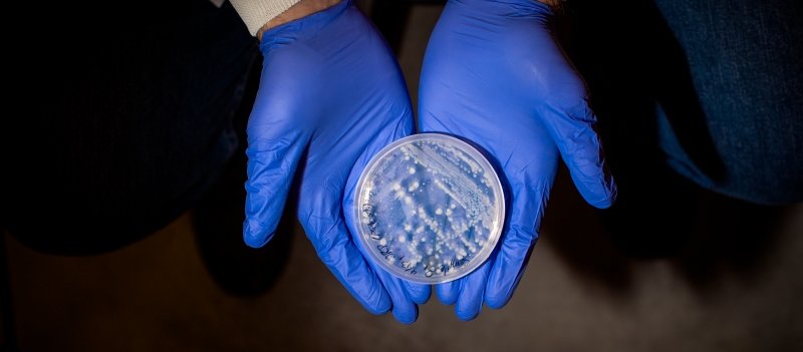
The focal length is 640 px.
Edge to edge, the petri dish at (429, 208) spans 9.3 cm.
